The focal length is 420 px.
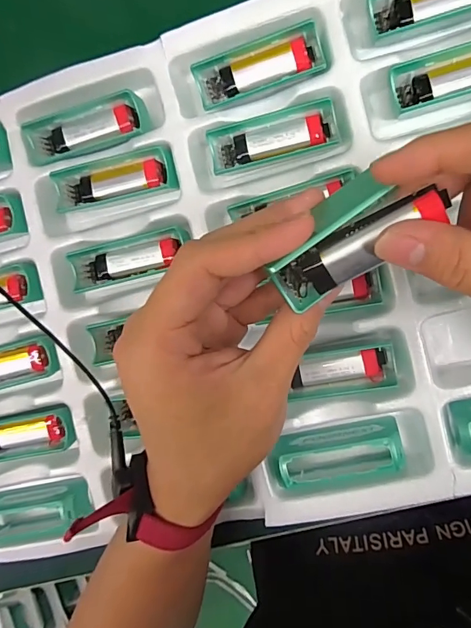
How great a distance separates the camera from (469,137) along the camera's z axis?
0.394 feet

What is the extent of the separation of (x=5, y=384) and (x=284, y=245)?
26.3 centimetres

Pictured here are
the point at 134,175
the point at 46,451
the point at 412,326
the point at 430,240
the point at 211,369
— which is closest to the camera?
the point at 430,240

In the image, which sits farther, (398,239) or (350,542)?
(350,542)

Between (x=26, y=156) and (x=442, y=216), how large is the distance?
277 millimetres

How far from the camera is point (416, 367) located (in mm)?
243

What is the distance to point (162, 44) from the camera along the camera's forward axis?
10.20 inches

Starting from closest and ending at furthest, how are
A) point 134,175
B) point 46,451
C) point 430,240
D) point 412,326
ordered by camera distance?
1. point 430,240
2. point 412,326
3. point 134,175
4. point 46,451

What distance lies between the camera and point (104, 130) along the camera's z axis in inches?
11.20

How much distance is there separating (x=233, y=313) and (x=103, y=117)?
175mm

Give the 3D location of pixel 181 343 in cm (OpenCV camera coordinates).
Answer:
(-1.8, 0.9, 15.6)

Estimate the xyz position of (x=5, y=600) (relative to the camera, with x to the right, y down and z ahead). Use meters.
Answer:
(-0.207, 0.262, 0.448)

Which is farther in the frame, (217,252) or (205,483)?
(205,483)

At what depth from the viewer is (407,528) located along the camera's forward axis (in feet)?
1.066

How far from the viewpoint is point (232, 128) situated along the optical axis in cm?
25.6

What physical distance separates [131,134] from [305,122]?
115 millimetres

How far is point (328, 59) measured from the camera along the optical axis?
23.8cm

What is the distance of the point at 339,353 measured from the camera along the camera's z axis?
0.842ft

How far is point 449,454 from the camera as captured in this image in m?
0.243

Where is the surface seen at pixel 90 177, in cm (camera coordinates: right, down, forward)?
(-9.4, -9.3, 29.0)

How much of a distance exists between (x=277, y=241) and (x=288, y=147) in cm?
13.1

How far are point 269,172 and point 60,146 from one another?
14.2cm

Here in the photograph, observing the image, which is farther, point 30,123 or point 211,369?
point 30,123
